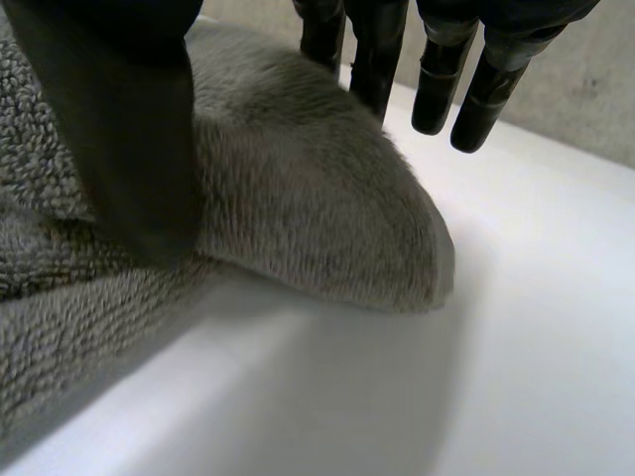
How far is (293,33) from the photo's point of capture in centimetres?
69.8

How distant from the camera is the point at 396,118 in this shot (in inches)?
17.29

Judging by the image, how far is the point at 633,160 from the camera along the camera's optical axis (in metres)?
0.47

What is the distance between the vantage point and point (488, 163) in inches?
14.85

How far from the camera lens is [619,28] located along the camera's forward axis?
444 mm

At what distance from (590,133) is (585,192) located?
7.04 inches

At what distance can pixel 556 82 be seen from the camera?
1.624 feet

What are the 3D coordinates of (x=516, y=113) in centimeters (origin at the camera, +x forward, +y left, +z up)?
(53.3, -27.8, 16.7)

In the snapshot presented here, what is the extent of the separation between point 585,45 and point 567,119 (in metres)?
0.09

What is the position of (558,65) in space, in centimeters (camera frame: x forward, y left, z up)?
(48.8, -30.8, 21.3)

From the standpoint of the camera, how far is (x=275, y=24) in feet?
2.34

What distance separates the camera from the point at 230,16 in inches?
30.19

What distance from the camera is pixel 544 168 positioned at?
404mm

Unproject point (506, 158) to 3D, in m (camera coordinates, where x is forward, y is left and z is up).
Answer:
(0.401, -0.199, 0.079)
